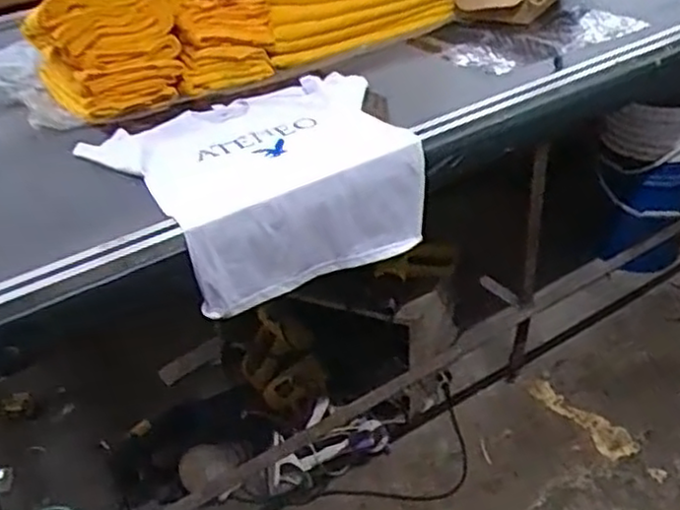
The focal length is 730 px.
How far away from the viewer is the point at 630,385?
1.933 metres

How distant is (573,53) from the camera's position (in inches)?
63.28

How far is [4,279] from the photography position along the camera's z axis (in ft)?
3.428

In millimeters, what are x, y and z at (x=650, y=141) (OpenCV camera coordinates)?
(852, -312, 1987)

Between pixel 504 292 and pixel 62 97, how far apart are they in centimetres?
116.2

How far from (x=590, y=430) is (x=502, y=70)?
0.890 m

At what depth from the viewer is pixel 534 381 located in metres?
1.917

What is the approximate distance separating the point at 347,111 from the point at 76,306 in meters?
0.646

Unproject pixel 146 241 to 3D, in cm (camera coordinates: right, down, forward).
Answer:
(-29.6, -2.0, 111.0)

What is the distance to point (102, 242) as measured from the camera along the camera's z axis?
1083 millimetres

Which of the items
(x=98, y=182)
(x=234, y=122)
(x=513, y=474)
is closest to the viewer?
(x=98, y=182)

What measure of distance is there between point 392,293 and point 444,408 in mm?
356

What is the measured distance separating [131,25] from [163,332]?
836 millimetres

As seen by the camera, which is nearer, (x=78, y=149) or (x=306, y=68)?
(x=78, y=149)

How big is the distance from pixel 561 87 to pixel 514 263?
0.503 m

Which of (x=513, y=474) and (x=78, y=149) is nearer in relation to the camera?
(x=78, y=149)

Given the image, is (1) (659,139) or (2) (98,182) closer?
(2) (98,182)

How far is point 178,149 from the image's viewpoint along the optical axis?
140.1 cm

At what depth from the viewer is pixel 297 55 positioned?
1768 millimetres

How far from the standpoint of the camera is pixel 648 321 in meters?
2.054

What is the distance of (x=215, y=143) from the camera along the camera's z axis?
4.691 feet

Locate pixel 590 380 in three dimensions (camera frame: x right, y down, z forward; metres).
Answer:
(0.674, 0.338, 1.950)

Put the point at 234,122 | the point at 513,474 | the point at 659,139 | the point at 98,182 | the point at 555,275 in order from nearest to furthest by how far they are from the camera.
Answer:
1. the point at 98,182
2. the point at 234,122
3. the point at 513,474
4. the point at 659,139
5. the point at 555,275
